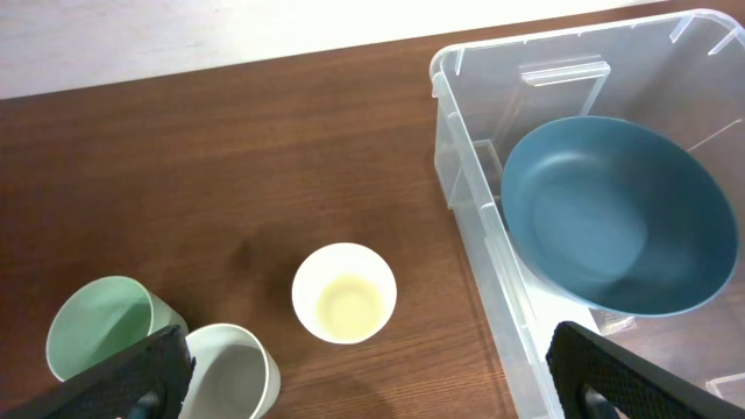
Please give the horizontal and the vertical move that line up the jaws with the container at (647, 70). Report lengths in millimeters.

I'd say 280 millimeters to the right and 33 millimeters up.

hmm, the bluish dish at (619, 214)... left of my hand or right?

Pretty sure it's right.

How far does the hand need to go straight ahead to be even with the bluish dish in millimeters?

279 millimeters.

